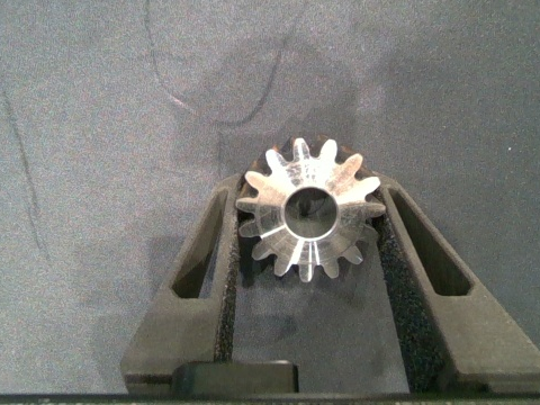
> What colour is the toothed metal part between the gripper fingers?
The toothed metal part is silver.
> Point [244, 32] — depth?
Approximately 11.3 centimeters.
> What's the camera's distance to the spot seen at [307, 219]?
Approximately 10.3 centimeters.
> Can you tell how far point [102, 72] is from the camera?
Approximately 11.8 centimeters.
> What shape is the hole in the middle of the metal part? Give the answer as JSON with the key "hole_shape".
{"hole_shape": "round"}
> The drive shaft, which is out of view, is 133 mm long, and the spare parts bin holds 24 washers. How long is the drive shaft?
The drive shaft is 133 mm long.
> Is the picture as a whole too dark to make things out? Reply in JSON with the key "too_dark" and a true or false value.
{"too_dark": false}
